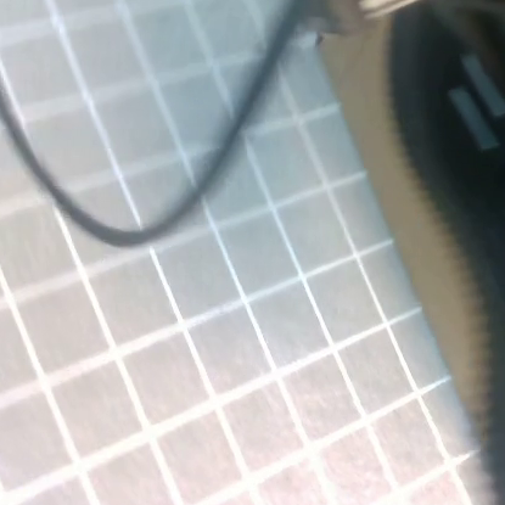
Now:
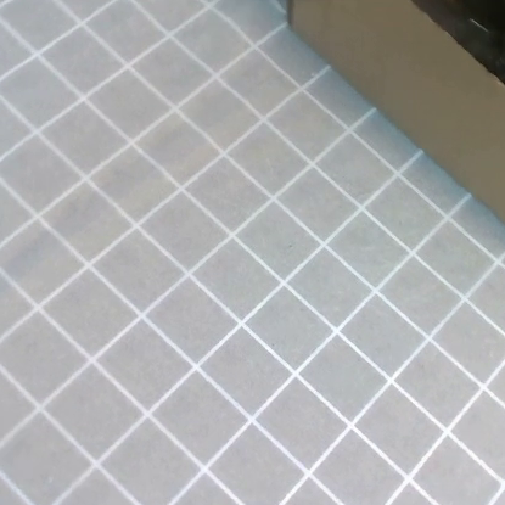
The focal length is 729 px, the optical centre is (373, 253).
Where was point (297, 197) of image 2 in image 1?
[239, 235]
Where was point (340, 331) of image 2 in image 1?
[216, 401]
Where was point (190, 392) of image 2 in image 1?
[20, 404]
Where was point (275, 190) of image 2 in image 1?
[219, 217]
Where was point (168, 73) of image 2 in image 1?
[163, 41]
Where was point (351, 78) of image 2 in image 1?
[353, 133]
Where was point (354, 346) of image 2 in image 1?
[224, 423]
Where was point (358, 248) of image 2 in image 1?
[277, 317]
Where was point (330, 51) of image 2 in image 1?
[344, 96]
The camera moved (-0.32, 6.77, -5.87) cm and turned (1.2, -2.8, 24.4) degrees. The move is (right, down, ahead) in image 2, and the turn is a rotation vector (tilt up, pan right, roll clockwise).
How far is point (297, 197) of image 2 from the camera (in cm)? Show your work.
Same point in image 1: (239, 235)
Lens distortion: small
Corrected for the turn = (239, 235) rotated by (-1.2, 2.8, -24.4) degrees = (282, 299)
Shift in y = 299 - 197 = 102 px
Pixels from centre = 299 - 253 = 46 px
Depth = (focal length * move down - pixels from centre * move ahead) / shift = (729 * 6.77 - 46 * (-5.87)) / 102 = (4935.33 - (-270.02)) / 102 = 5205.35 / 102 = 51.0 cm
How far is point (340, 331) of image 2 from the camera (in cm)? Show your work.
Same point in image 1: (216, 401)
Lens distortion: small
Corrected for the turn = (216, 401) rotated by (-1.2, 2.8, -24.4) degrees = (329, 460)
Shift in y = 460 - 331 = 129 px
Pixels from centre = 460 - 253 = 207 px
Depth = (focal length * move down - pixels from centre * move ahead) / shift = (729 * 6.77 - 207 * (-5.87)) / 129 = (4935.33 - (-1215.09)) / 129 = 6150.42 / 129 = 47.7 cm
